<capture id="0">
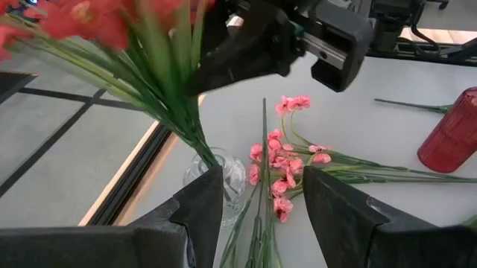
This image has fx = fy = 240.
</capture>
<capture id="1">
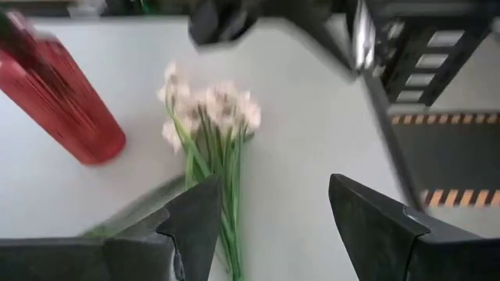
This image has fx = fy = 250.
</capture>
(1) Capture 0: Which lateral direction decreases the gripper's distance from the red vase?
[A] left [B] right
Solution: B
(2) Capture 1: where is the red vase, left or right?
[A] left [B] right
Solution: A
